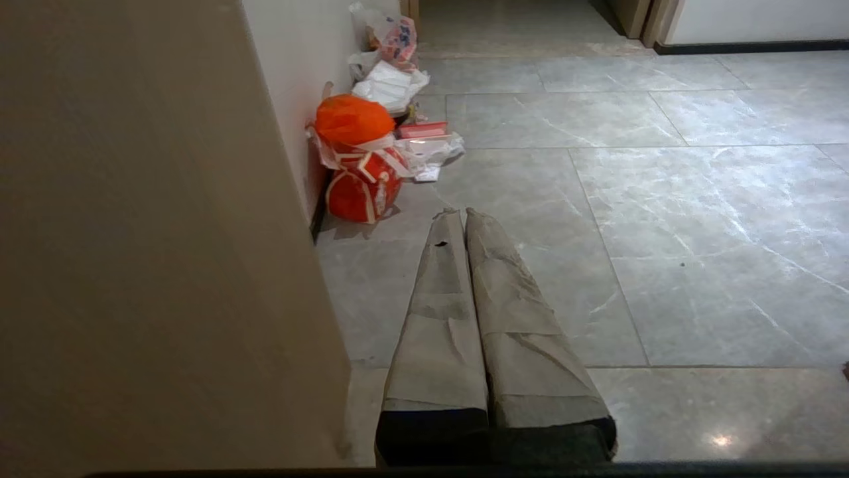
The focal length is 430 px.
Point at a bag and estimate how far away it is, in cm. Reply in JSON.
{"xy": [355, 125], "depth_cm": 103.1}
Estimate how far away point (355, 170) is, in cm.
111.9
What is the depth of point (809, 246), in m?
1.099
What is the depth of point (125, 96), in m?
0.239
